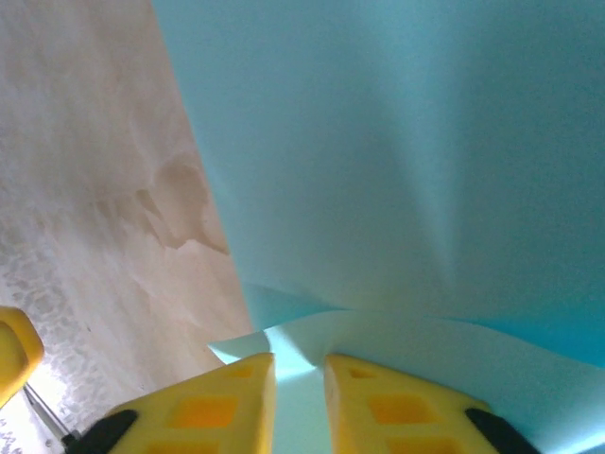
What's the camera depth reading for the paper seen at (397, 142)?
6.2 cm

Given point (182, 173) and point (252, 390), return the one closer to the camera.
Point (252, 390)

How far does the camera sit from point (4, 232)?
28.6 cm

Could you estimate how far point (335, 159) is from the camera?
7.1 cm

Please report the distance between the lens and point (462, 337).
6.4 cm

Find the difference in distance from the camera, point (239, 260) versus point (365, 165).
3.5 cm

